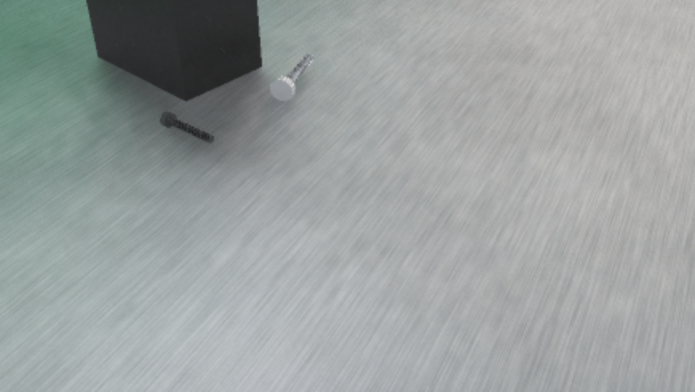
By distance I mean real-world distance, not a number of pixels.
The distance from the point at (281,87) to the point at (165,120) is 46 mm.
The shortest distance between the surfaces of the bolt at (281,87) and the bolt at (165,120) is 36 mm.
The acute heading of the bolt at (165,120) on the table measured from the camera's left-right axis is 38°.
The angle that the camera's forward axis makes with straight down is 54°.
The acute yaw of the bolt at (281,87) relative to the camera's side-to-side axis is 72°.
